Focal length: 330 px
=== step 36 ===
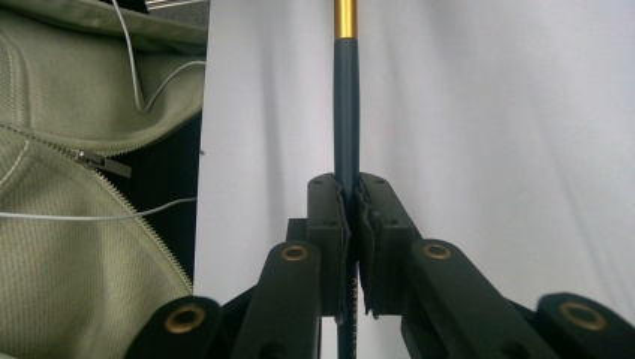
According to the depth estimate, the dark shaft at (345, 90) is 8.9 centimetres from the camera.
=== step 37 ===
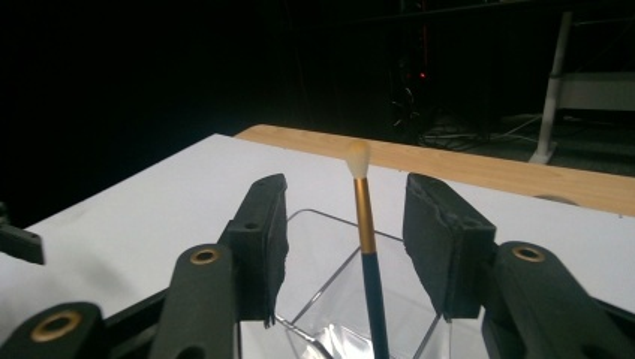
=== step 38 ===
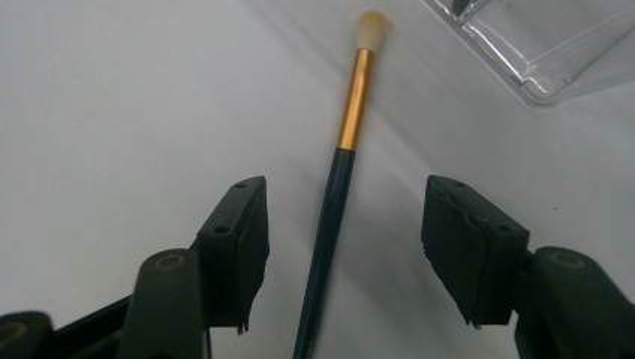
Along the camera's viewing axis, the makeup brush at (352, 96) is 11.2 centimetres out.
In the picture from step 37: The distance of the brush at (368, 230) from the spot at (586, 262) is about 19.7 centimetres.
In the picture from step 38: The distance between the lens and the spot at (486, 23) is 10.8 centimetres.
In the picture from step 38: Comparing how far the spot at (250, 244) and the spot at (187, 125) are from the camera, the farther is the spot at (187, 125).
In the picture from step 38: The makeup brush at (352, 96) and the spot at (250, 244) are 6.3 centimetres apart.
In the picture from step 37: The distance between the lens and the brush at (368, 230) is 14.8 centimetres.
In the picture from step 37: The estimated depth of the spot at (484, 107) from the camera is 160.2 centimetres.
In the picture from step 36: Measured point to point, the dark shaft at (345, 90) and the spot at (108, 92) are 20.9 centimetres apart.
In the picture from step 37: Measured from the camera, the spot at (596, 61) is 127.4 centimetres away.
